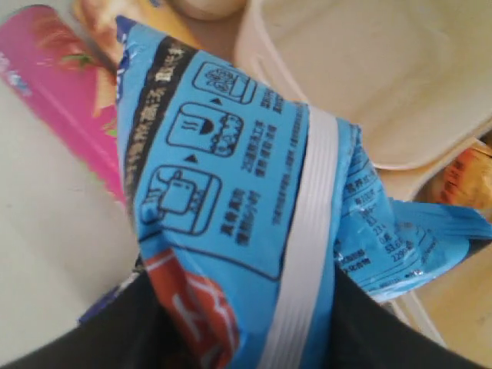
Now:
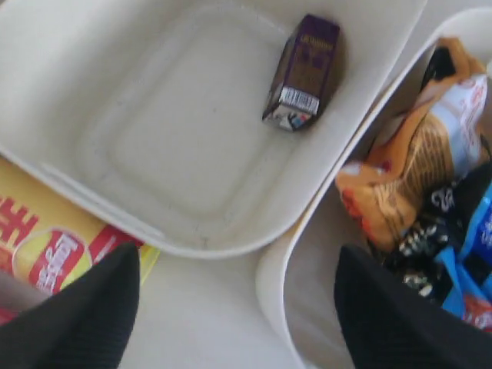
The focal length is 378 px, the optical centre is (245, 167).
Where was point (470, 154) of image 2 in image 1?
out of view
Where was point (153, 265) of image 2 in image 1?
hidden
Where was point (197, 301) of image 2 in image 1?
hidden
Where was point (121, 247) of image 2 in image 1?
on the gripper
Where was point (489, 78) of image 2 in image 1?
out of view
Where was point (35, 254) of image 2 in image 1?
hidden
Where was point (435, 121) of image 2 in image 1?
out of view
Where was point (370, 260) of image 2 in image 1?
on the gripper
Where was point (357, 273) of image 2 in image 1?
on the gripper
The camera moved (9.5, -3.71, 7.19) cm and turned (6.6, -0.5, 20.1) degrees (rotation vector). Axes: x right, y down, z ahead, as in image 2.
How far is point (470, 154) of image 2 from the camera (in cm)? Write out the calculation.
Same point in image 1: out of view, so can't triangulate
Estimated depth ≈ 22.9 cm
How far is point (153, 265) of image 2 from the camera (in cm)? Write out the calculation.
Same point in image 1: hidden, so can't triangulate
Estimated depth ≈ 29.5 cm
